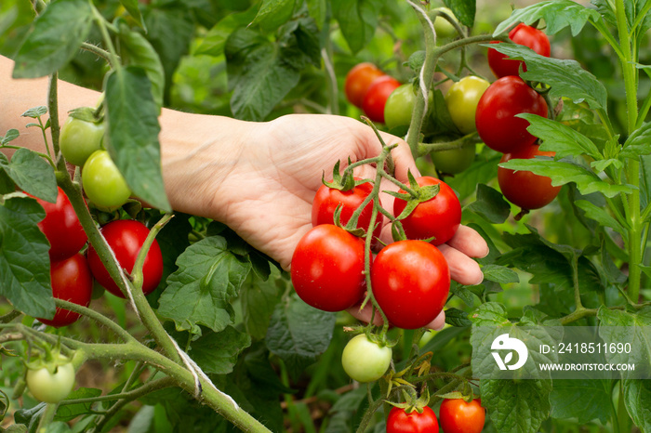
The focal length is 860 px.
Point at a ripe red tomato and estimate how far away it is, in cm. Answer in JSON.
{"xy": [410, 282], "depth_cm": 52.1}
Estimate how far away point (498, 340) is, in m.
0.55
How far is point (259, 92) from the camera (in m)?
0.79
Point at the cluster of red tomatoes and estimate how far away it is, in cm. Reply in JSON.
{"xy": [512, 126], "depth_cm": 64.2}
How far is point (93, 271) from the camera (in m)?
0.57
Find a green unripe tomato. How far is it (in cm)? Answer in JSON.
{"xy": [104, 181], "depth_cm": 48.9}
